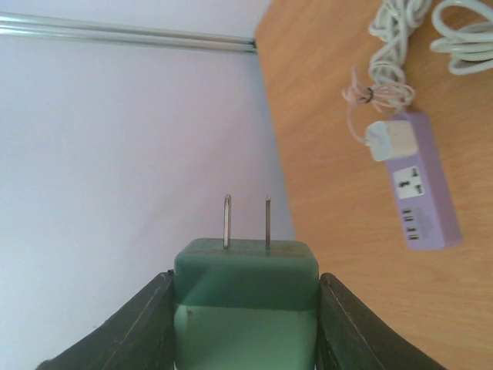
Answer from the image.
Query: Suppose the plug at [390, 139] were carried across to the other side of the gripper. Would the gripper then be to the left of it, as the camera sees it?
Result: no
Query: If this photo were turned upside down, which would then appear higher in it: the purple power strip or the plug?
Result: the purple power strip
